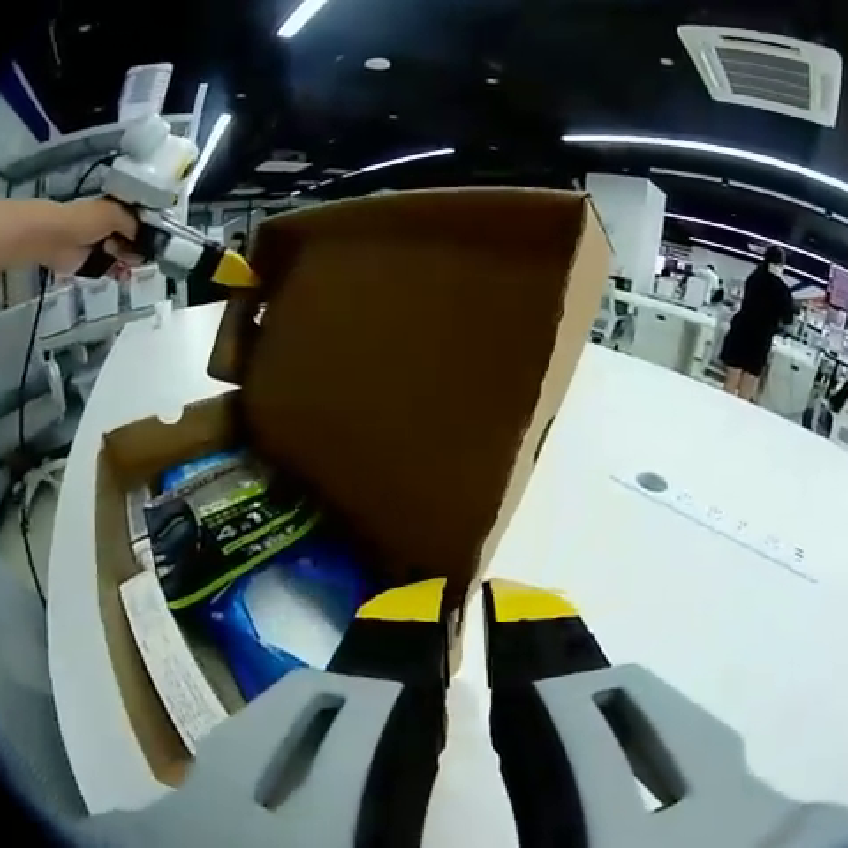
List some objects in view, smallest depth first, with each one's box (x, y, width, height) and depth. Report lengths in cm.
- blue plastic package: [196, 525, 180, 176]; 15.6 cm
- blue plastic package: [159, 449, 85, 42]; 26.1 cm
- white office chair: [592, 284, 40, 66]; 295.8 cm

